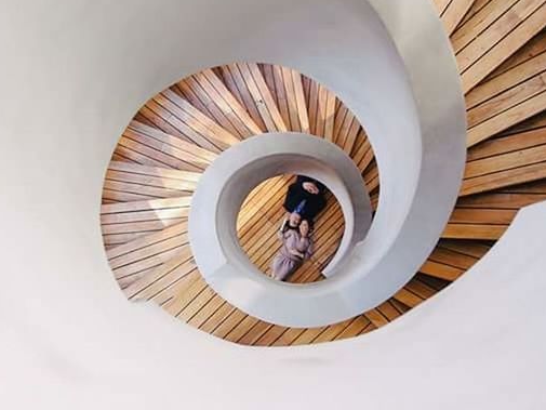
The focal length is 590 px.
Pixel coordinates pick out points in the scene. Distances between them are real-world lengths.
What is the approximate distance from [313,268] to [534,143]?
3815 mm

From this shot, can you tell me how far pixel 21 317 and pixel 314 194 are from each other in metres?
6.08

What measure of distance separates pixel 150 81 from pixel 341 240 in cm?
497

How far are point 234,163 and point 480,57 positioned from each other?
87.0 inches

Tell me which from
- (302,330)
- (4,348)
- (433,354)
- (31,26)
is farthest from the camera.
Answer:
(302,330)

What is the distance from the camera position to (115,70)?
2413 mm

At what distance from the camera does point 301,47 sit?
3.25 metres

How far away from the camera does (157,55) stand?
8.93 feet

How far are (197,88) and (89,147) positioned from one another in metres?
3.62

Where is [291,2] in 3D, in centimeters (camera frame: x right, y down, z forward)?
(6, -87, 269)

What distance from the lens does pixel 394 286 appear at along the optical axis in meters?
4.31

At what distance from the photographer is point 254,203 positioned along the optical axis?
775 centimetres

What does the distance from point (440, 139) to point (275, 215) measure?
4.70 metres

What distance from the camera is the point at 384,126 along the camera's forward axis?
3.89 m

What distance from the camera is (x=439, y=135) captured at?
3.20 m

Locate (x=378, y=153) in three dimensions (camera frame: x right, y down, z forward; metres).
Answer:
(0.72, -0.36, 4.45)

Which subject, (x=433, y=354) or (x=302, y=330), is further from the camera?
(x=302, y=330)

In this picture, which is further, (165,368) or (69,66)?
(69,66)

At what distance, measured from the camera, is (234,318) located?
6.03 metres

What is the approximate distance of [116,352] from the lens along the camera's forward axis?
146 cm

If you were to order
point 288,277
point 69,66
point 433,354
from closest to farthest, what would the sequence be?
point 433,354 → point 69,66 → point 288,277

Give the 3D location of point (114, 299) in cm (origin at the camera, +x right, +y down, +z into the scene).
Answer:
(-55, 33, 196)

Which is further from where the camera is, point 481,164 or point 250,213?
point 250,213
